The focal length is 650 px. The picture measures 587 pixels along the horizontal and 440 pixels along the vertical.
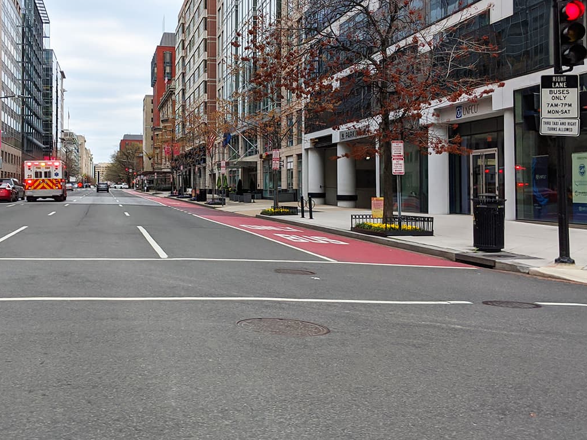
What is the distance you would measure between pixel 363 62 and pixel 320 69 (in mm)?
11009

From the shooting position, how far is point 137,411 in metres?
4.06

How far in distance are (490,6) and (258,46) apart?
954cm

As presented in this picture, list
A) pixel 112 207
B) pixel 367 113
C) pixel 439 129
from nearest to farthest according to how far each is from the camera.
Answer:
pixel 367 113 < pixel 439 129 < pixel 112 207

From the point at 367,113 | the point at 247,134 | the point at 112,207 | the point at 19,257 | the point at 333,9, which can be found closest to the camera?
the point at 19,257

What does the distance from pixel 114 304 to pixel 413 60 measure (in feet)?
47.8

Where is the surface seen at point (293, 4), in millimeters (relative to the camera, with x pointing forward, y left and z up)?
(22407, -11, 7514)

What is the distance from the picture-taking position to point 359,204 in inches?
1635

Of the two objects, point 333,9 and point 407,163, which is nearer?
point 333,9

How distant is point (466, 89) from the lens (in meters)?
19.5

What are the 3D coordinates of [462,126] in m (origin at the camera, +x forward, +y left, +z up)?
(29.07, -7.34, 4.11)

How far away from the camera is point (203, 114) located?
73.4 m

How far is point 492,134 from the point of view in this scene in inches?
1051

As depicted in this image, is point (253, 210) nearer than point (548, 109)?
No

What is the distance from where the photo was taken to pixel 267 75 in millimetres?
20878

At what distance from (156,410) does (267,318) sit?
2.99m

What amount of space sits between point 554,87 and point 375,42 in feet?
27.5

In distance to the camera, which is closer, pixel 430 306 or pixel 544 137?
pixel 430 306

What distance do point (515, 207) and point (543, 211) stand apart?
5.29ft

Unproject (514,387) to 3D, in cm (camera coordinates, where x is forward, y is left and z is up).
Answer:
(496, -158, -120)

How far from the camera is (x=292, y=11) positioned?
24.4 metres

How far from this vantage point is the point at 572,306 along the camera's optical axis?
349 inches

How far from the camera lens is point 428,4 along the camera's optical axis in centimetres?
2816
